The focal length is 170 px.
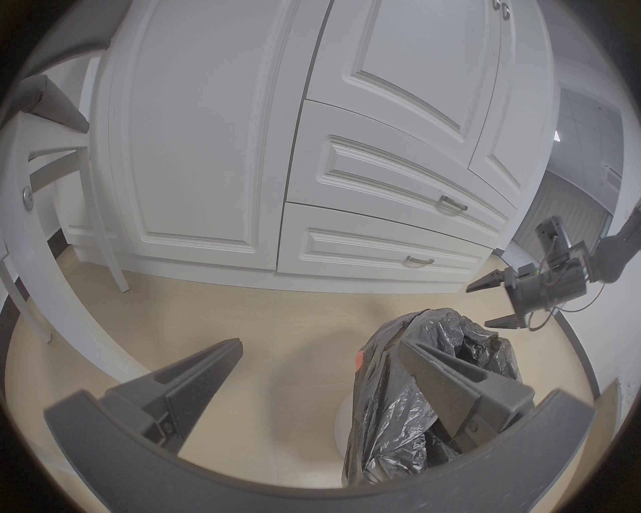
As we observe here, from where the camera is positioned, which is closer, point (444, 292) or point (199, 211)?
point (199, 211)

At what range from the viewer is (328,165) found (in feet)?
0.946

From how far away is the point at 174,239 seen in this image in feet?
1.072

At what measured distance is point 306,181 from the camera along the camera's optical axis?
0.302 metres

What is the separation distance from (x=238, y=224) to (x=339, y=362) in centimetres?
37.6

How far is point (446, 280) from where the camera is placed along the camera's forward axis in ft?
1.879

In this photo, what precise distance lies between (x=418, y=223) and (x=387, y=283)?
22.0cm

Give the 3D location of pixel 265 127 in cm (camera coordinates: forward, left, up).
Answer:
(23.4, 8.9, 21.0)

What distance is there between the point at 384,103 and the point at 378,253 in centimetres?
33.2

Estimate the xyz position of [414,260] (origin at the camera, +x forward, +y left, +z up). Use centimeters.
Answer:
(45.5, -26.9, -0.9)

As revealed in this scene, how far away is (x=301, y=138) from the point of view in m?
0.253

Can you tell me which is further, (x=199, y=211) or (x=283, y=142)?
(x=199, y=211)

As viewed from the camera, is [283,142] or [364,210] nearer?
[283,142]

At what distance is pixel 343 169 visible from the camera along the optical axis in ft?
0.968

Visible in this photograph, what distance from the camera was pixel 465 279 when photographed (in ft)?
1.962

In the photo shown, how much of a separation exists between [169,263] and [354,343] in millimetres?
523

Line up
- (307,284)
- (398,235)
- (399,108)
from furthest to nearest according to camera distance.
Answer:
(307,284) → (398,235) → (399,108)

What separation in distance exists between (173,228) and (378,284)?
1.869 feet

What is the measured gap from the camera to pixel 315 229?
368mm

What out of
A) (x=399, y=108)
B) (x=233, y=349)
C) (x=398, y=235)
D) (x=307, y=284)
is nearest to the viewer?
(x=233, y=349)

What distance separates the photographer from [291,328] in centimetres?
40.0

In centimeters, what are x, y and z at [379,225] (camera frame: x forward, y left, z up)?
(38.2, -13.5, 7.3)

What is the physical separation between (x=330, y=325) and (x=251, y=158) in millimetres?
412
